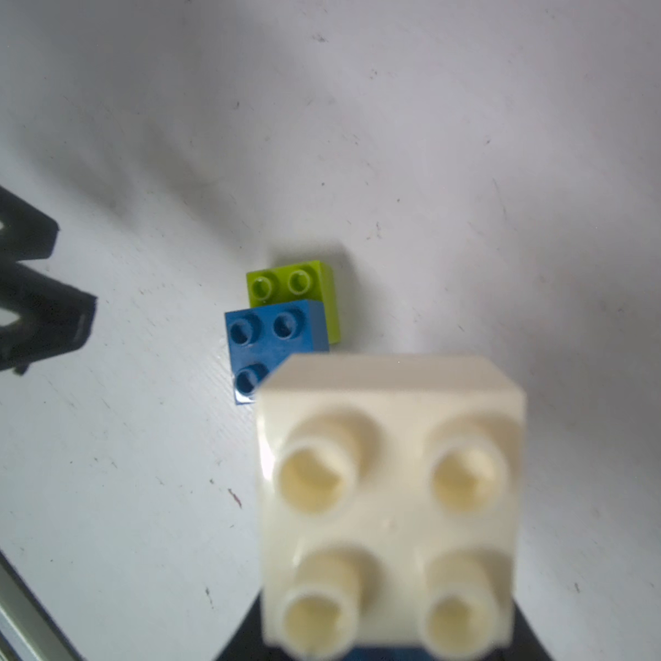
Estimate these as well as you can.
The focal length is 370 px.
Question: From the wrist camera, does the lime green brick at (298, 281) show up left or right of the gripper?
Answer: Left, I think.

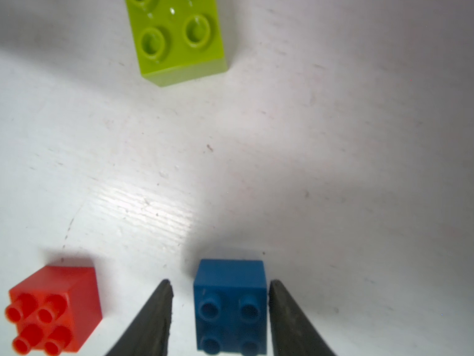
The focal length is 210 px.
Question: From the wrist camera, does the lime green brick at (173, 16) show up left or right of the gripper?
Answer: Left, I think.

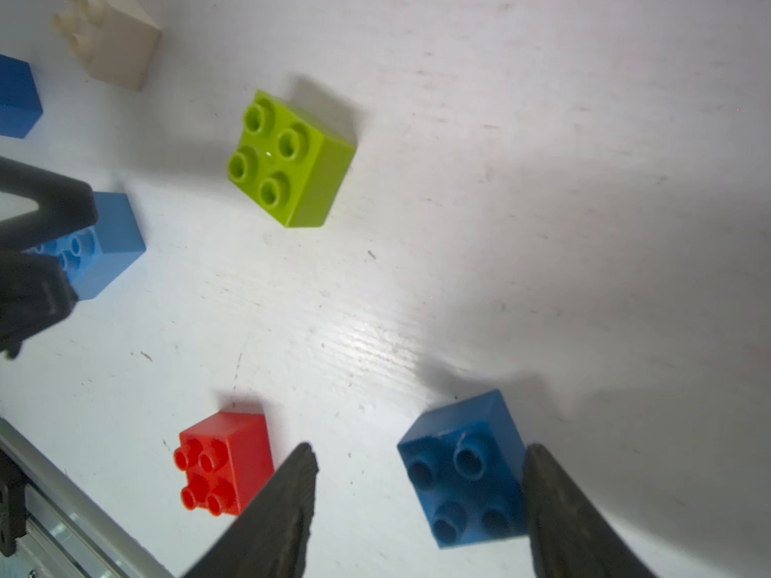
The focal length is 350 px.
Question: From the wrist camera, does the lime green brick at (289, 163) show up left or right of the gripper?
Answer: Left, I think.

